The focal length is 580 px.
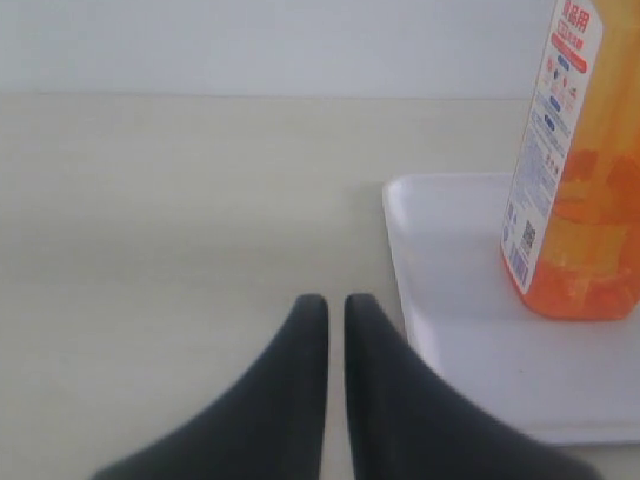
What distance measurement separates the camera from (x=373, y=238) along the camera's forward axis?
44.3 cm

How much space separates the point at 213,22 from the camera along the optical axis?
61.6cm

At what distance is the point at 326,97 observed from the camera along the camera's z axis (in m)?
0.663

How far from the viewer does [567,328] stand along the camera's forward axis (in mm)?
363

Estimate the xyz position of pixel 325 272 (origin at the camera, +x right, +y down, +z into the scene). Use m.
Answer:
(0.004, 0.023, 0.412)

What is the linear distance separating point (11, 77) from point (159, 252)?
0.377 metres

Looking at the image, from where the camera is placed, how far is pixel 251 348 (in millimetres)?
356

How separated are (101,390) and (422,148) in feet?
1.184

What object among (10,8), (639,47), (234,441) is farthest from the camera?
(10,8)

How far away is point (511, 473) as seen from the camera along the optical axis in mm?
64

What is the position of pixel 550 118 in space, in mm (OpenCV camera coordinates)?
(133, -71, 330)

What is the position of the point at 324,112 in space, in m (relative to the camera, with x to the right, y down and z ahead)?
(0.005, -0.142, 0.635)

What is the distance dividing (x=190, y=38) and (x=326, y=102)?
0.539 ft

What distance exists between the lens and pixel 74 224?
0.464 m

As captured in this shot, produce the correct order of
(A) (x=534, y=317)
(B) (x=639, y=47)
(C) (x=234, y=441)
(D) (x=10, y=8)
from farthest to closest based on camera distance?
(D) (x=10, y=8) > (A) (x=534, y=317) > (B) (x=639, y=47) > (C) (x=234, y=441)

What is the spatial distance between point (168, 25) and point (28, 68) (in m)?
0.171

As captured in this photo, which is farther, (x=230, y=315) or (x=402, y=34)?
(x=402, y=34)

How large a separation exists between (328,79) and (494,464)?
619 mm

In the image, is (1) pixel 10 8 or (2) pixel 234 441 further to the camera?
(1) pixel 10 8

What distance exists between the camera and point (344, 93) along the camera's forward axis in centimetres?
65.9

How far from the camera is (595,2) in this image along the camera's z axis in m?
0.275

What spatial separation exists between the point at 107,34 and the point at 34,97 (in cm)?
12.0
